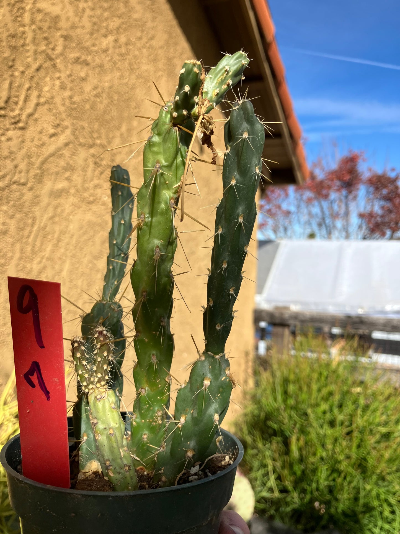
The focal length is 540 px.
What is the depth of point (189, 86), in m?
0.232
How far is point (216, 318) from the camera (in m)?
0.243
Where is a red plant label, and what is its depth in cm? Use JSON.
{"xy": [40, 379], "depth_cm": 21.8}
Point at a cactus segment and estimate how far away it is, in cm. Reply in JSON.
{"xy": [219, 300], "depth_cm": 24.2}
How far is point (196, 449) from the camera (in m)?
0.237
